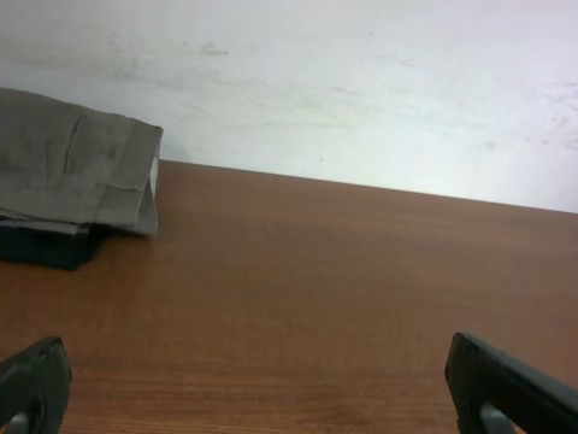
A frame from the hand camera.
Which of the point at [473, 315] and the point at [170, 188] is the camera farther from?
the point at [170, 188]
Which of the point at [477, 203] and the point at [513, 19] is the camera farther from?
the point at [477, 203]
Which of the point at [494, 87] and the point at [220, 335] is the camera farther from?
the point at [494, 87]
